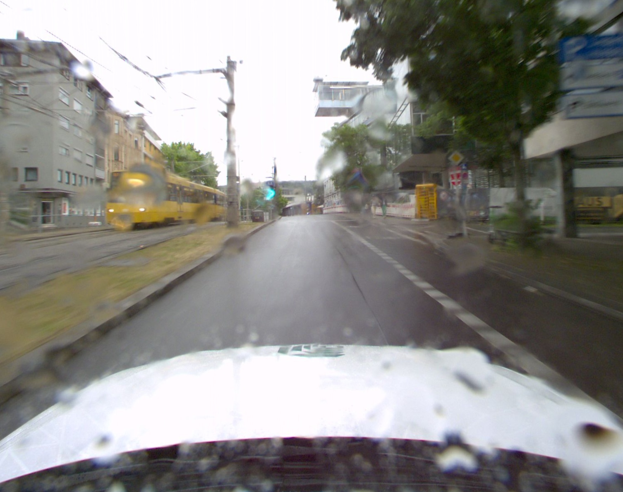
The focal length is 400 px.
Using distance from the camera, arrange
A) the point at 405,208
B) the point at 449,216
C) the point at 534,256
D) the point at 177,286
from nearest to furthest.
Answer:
1. the point at 177,286
2. the point at 534,256
3. the point at 449,216
4. the point at 405,208

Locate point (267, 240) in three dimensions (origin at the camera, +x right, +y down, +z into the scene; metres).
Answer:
(-1.63, -0.24, 14.76)

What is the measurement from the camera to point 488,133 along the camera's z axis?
38.9ft

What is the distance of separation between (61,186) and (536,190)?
134 ft

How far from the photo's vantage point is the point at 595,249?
10219 millimetres

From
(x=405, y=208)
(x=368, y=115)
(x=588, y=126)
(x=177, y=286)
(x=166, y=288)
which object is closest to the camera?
(x=166, y=288)

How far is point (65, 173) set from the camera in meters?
40.3

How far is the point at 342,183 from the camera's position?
5010 cm

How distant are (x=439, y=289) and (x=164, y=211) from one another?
2160 centimetres

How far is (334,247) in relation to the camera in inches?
503

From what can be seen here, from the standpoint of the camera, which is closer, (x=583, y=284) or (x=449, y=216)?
(x=583, y=284)

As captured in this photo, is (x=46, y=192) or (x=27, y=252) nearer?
(x=27, y=252)

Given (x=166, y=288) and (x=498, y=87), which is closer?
(x=166, y=288)

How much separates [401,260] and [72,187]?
42.3 m

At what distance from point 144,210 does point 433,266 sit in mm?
18271

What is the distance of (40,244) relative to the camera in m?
15.2

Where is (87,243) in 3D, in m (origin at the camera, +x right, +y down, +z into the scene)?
(-8.24, -0.14, 14.72)

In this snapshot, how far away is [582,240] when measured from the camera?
1261cm

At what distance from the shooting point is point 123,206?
2244cm

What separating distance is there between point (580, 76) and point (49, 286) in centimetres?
971

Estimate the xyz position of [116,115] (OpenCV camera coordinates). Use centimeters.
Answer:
(-2792, -1837, 5479)

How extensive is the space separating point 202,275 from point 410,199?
22.3 meters

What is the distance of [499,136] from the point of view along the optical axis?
10.5 m
